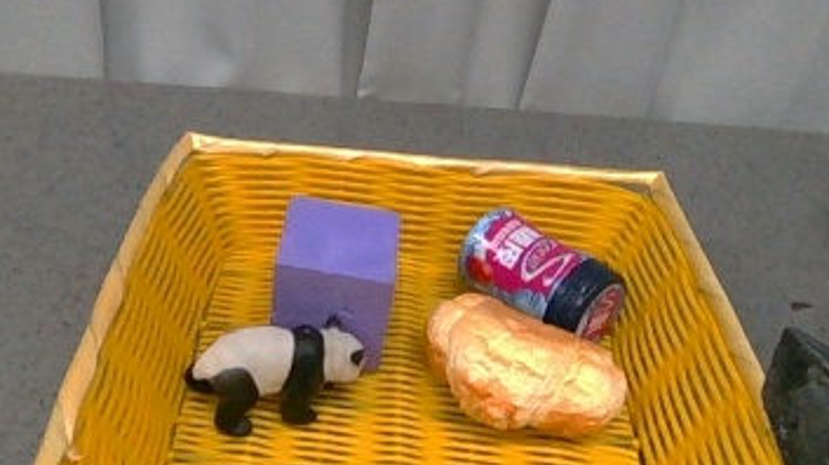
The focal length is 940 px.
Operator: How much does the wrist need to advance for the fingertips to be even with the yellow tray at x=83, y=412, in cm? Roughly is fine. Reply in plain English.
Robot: The forward offset of the yellow tray at x=83, y=412 from the gripper's fingertips along the gripper's axis is 20 centimetres.
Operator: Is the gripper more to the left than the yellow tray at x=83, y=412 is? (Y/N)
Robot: N
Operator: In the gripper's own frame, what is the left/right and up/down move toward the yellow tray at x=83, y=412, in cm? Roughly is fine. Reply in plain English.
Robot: The in-plane displacement from the gripper axis to the yellow tray at x=83, y=412 amounts to 9 centimetres left and 20 centimetres down.
